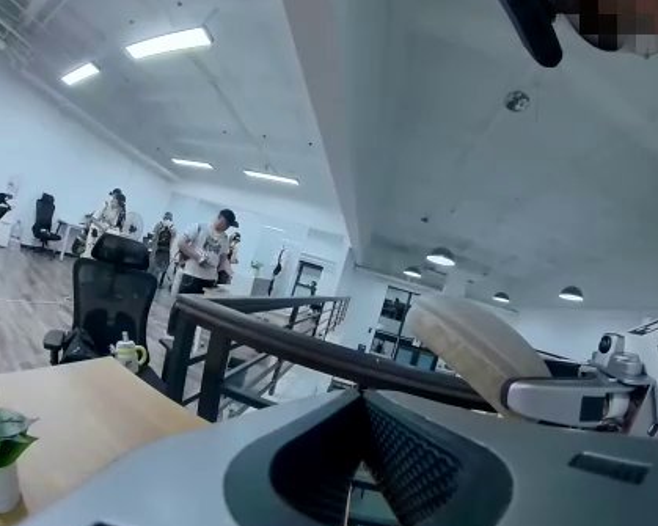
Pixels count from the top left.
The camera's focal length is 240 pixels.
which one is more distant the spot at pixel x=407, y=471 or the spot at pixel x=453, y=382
The spot at pixel x=453, y=382

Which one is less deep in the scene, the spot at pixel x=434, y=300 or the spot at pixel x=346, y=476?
The spot at pixel x=346, y=476

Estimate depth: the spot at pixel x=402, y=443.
0.067 meters

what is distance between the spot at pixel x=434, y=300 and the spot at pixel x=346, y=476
0.156 meters

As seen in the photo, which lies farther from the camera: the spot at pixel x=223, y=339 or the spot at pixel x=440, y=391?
The spot at pixel x=223, y=339

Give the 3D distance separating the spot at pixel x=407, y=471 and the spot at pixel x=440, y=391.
0.628 meters

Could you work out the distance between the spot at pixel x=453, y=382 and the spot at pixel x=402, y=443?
0.649 meters

